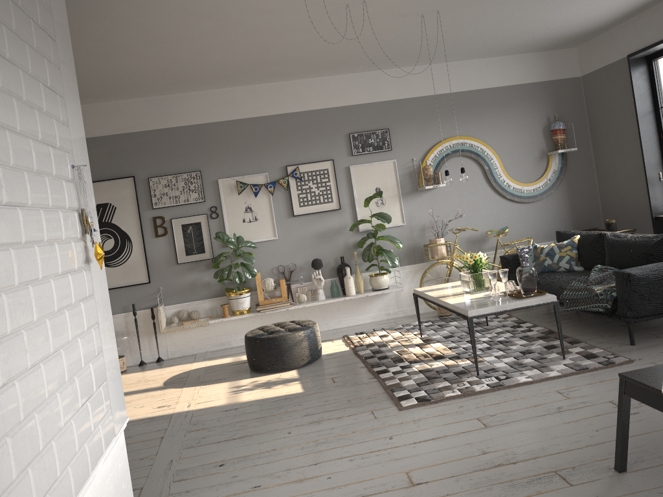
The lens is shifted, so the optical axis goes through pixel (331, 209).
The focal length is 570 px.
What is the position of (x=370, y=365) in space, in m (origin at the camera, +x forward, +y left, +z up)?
(4.96, -0.34, -1.36)

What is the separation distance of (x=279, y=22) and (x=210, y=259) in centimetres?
303

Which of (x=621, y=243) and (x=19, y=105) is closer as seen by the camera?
(x=19, y=105)

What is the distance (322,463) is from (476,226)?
4484mm

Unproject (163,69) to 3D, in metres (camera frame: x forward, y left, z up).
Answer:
(5.58, 1.64, 1.36)

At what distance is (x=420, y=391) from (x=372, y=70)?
13.5 feet

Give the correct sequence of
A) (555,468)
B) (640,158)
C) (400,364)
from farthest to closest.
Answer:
1. (640,158)
2. (400,364)
3. (555,468)

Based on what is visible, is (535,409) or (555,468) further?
(535,409)

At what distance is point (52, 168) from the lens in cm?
211

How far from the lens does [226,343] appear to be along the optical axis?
664 cm

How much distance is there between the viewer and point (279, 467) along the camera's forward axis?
3.26 metres

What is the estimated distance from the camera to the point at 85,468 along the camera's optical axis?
198 centimetres

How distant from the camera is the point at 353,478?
2.98 metres

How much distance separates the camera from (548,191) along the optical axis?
7221 mm

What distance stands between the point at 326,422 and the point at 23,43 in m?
2.91

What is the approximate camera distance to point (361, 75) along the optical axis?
695 centimetres

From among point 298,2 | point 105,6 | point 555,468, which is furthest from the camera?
point 298,2

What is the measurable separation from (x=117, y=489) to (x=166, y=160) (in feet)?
15.3

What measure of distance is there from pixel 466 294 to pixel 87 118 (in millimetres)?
4581

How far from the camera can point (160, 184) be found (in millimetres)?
6566

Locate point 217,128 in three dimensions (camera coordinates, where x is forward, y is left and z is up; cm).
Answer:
(670, 133, 95)

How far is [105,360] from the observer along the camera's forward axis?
2.42 meters

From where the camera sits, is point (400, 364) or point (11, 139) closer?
point (11, 139)
